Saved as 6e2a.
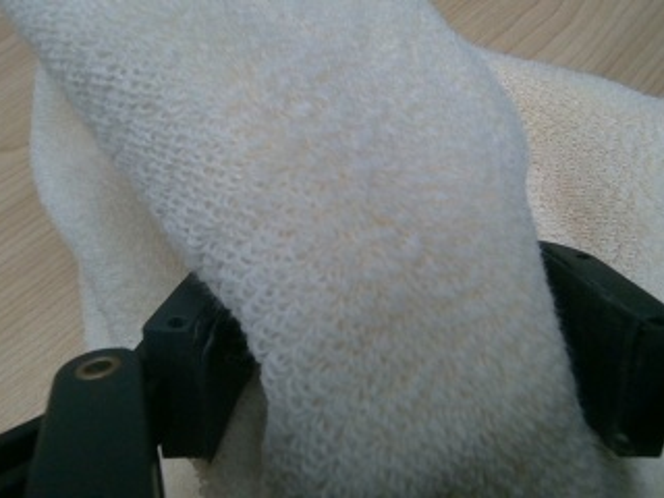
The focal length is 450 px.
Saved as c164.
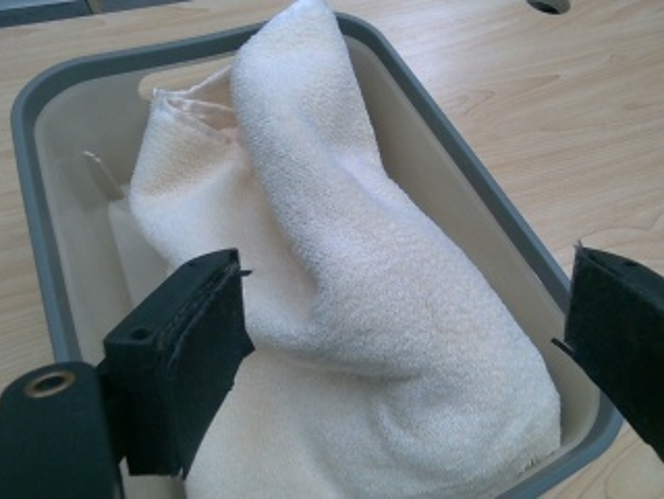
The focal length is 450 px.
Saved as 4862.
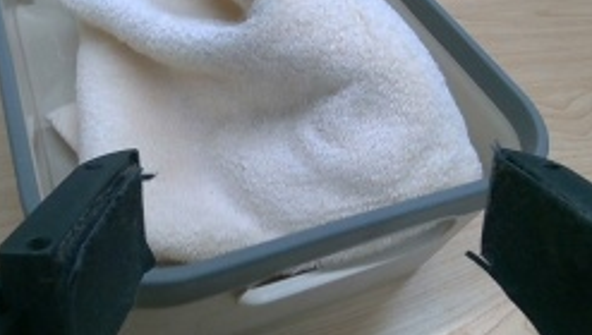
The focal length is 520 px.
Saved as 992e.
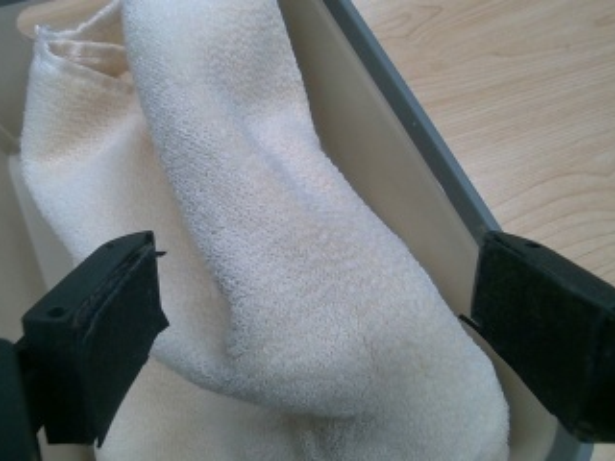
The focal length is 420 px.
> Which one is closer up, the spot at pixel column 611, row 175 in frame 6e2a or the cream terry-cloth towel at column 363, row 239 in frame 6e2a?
cream terry-cloth towel at column 363, row 239 in frame 6e2a
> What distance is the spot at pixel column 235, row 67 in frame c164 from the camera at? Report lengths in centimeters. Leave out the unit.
22.1
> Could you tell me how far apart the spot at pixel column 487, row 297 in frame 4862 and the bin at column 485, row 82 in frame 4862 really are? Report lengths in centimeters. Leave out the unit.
10.7
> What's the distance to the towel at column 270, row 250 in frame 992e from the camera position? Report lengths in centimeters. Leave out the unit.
11.8
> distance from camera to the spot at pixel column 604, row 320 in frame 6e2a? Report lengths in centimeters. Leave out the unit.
7.4
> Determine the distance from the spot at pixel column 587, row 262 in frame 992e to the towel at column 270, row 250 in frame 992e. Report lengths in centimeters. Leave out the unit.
23.2
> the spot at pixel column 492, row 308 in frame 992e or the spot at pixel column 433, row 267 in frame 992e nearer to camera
spot at pixel column 492, row 308 in frame 992e
